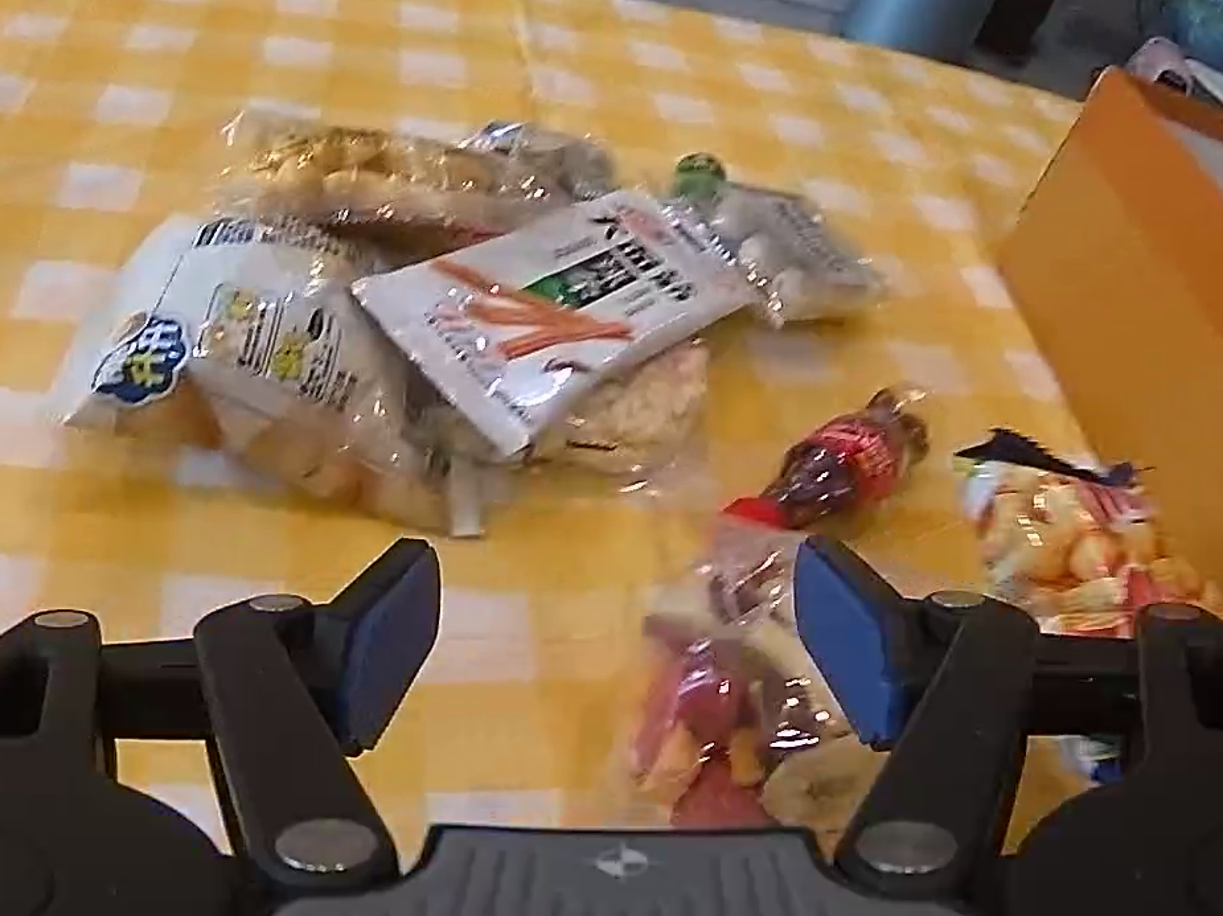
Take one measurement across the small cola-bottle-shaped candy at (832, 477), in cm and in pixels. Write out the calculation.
Physical size: about 2.7 cm
Endpoints: (807, 434), (853, 514)
Apparent size = sqrt((853 - 807)^2 + (514 - 434)^2) = 92 px
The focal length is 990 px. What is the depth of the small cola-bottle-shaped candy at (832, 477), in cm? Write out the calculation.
Depth = focal length * physical size / apparent size = 990 * 2.7 / 92 = 29.1 cm
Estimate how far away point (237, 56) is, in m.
0.392
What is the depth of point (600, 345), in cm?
27.1
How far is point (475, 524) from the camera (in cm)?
25.6
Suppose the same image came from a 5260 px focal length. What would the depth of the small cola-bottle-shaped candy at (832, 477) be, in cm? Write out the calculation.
Depth = focal length * physical size / apparent size = 5260 * 2.7 / 92 = 154.4 cm
